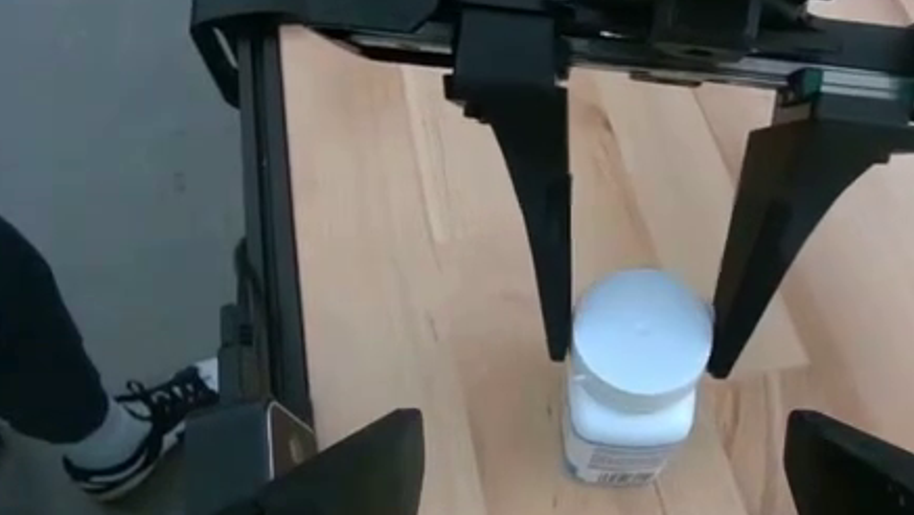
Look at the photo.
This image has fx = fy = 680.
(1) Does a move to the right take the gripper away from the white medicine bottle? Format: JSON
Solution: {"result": false}
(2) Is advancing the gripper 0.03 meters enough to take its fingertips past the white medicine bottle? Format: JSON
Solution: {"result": false}
